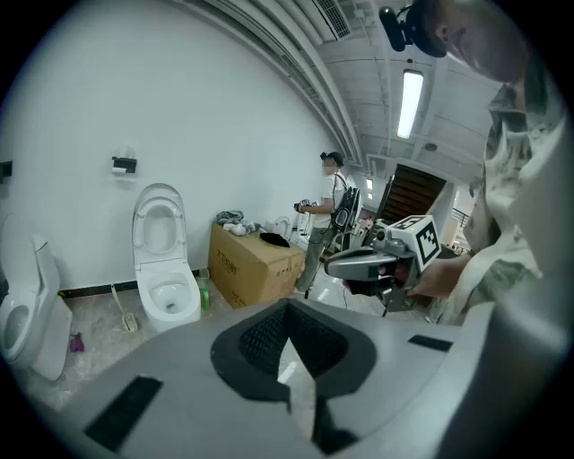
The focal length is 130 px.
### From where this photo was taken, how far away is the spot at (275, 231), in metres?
Its depth is about 1.907 metres.

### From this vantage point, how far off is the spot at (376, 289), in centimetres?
Depth: 20.0 centimetres.

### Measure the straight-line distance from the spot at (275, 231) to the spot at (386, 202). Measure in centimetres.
They're about 455.9 centimetres apart.

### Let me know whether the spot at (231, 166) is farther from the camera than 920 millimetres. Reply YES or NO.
YES

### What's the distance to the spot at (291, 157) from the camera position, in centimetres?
Maybe 186.7 centimetres.

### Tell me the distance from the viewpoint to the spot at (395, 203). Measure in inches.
158.8 inches.

